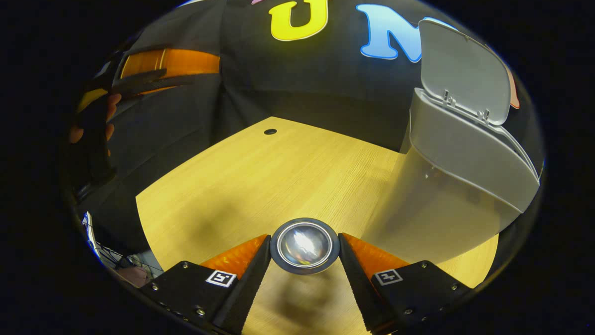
Which is farther away in this picture, point (400,241) or point (210,249)? Answer: The more distant is point (210,249).
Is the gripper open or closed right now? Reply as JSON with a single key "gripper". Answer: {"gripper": "closed"}
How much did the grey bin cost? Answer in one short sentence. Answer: I can't tell the bin's price from a photo.
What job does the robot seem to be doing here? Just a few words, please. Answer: Putting an item in a bin
